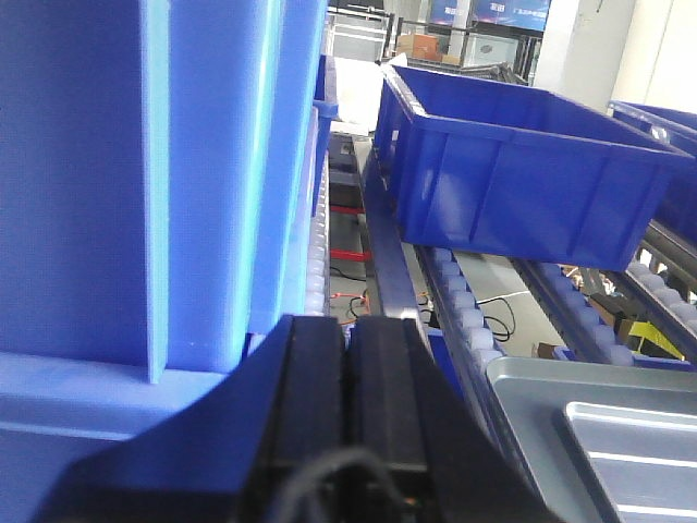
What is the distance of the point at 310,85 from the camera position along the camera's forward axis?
0.575 feet

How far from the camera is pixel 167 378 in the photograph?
171 mm

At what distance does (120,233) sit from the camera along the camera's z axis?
15.0 centimetres

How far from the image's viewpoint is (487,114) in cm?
100.3

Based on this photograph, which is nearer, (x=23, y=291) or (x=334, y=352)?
(x=334, y=352)

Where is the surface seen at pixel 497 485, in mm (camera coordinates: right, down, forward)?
(20, 30, 66)

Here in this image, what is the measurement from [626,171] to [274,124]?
0.623 meters

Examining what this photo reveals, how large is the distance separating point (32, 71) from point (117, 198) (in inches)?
1.42

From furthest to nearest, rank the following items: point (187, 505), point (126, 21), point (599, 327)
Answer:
point (599, 327) > point (126, 21) > point (187, 505)

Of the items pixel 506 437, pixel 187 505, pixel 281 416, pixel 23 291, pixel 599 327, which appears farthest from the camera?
pixel 599 327

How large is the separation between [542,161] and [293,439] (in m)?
0.641

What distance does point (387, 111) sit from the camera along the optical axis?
36.51 inches

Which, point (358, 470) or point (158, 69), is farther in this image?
point (158, 69)

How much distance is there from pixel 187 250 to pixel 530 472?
29.3cm

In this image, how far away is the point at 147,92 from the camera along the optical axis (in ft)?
0.422

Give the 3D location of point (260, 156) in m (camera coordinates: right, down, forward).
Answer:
(-0.022, -0.024, 0.156)

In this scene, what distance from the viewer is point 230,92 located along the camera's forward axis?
14.4cm

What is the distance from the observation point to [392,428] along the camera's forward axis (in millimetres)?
80

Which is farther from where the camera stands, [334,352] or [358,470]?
[334,352]

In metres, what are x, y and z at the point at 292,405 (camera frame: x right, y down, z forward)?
(-0.007, 0.027, 0.086)

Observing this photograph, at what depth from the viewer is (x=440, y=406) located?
3.37 inches

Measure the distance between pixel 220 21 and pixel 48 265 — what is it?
0.294 ft

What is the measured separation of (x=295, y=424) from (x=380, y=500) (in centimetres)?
1.7
